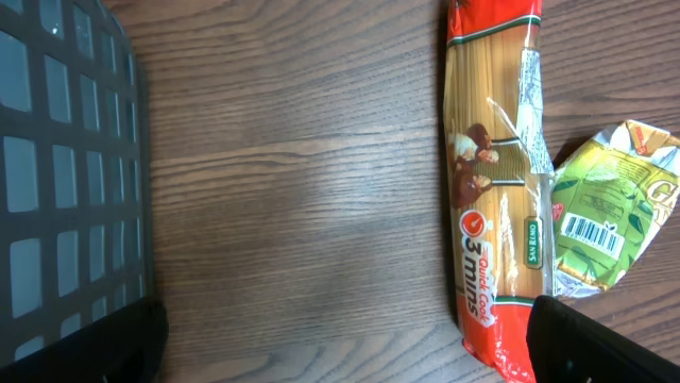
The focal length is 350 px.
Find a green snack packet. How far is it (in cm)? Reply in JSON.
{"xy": [614, 190], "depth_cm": 23.4}
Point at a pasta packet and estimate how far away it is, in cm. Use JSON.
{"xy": [496, 150], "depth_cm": 22.4}
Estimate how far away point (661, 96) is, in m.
0.281
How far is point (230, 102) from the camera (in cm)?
26.2
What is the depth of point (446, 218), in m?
0.273
